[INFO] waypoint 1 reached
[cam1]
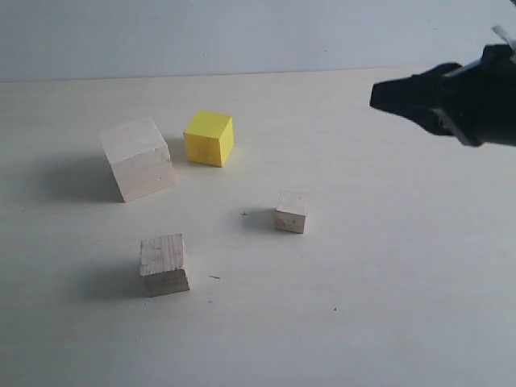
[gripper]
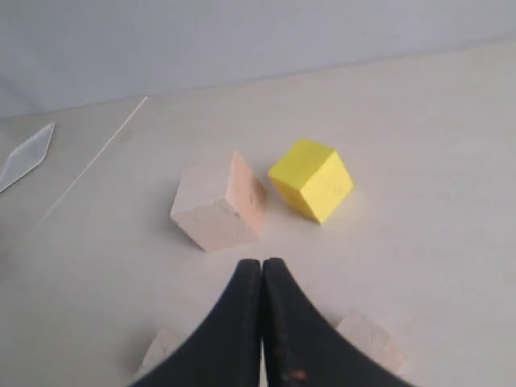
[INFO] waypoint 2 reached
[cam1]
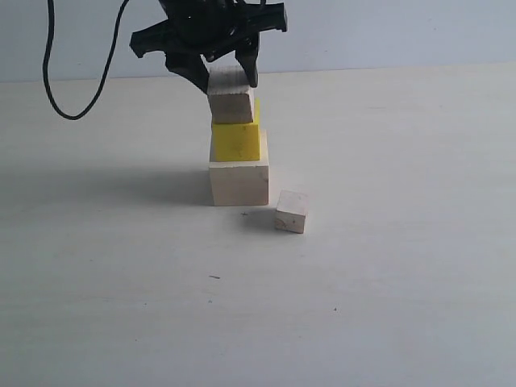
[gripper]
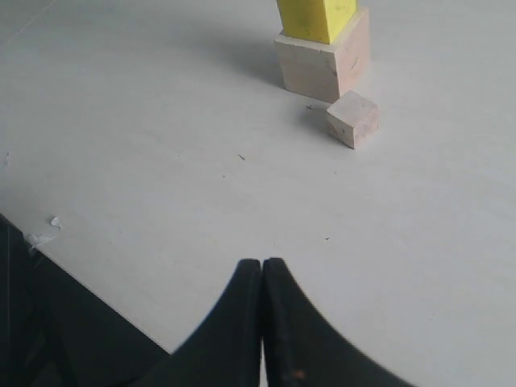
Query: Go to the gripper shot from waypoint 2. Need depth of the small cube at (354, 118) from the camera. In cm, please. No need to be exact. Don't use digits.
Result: Forty-two centimetres
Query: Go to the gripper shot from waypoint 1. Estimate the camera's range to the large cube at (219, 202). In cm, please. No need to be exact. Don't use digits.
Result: Forty-four centimetres
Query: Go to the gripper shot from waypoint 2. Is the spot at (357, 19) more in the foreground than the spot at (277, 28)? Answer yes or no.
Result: Yes
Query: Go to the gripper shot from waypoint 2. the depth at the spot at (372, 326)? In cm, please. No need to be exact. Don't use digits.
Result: Thirty-four centimetres
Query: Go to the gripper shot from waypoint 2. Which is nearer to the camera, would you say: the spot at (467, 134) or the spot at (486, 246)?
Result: The spot at (486, 246)
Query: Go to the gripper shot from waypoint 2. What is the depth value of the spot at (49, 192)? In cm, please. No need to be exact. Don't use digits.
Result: Fifty-four centimetres
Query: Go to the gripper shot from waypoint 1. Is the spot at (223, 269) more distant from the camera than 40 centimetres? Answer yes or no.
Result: Yes
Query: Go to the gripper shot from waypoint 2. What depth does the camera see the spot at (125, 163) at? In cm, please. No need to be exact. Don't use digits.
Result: Fifty-three centimetres
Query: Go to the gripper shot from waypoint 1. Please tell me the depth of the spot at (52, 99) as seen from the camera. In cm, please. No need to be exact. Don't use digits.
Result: One hundred twenty-four centimetres
